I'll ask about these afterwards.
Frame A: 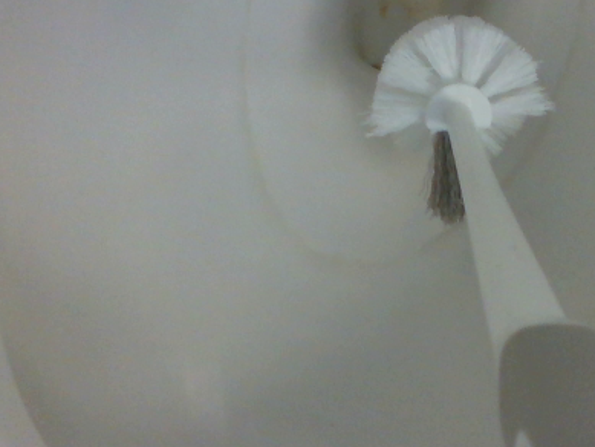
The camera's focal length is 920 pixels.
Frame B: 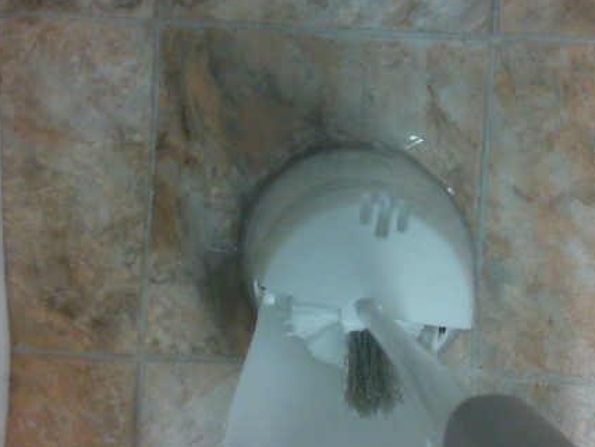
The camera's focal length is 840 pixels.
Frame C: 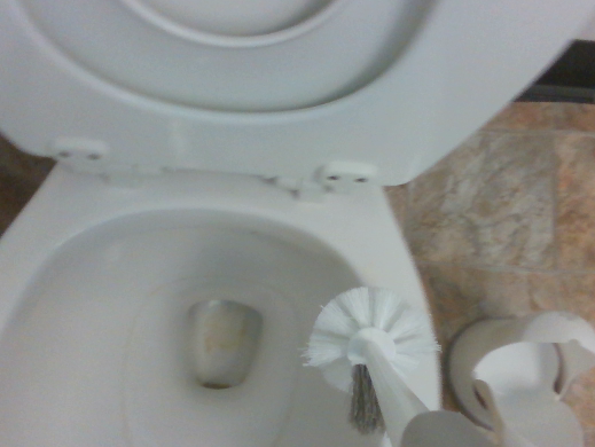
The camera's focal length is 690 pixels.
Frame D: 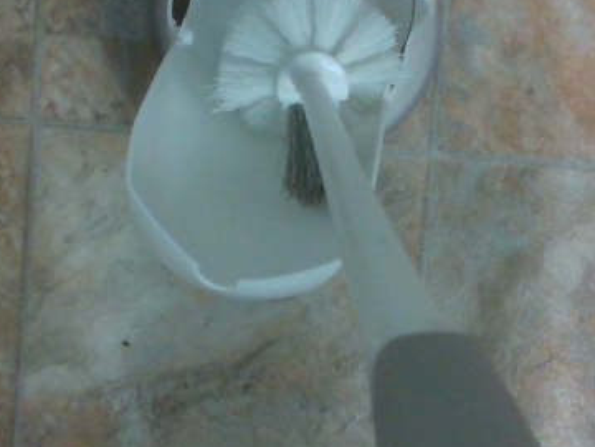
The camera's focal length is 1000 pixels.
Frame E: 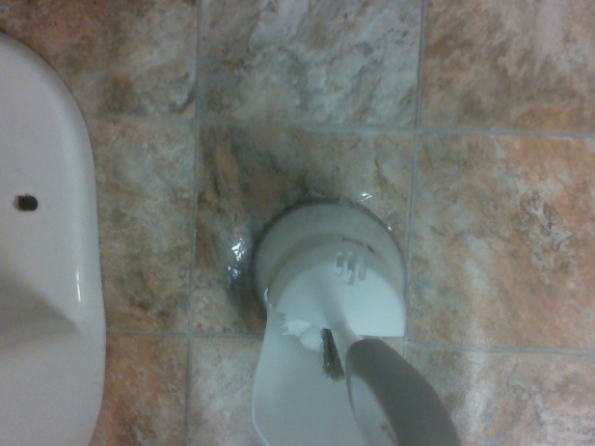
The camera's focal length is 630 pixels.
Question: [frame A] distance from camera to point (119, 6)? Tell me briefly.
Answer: The camera sees point (119, 6) at a depth of 37.6 cm.

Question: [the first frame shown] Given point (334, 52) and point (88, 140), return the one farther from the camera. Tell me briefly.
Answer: Ranking point (334, 52) and point (88, 140) by depth, the farther comes out as point (334, 52).

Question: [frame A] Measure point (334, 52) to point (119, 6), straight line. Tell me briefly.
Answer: The distance from point (334, 52) to point (119, 6) is 14.6 cm.

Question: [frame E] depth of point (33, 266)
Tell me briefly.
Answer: Along the camera's viewing axis, point (33, 266) is 54.9 cm out.

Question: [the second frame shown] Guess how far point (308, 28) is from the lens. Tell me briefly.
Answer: The depth of point (308, 28) is 48.0 cm.

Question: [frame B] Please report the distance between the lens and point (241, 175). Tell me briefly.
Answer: Looking through the camera, point (241, 175) is about 49.0 cm away.

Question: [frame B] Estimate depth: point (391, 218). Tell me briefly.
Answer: The distance between the lens and point (391, 218) is 32.6 cm.

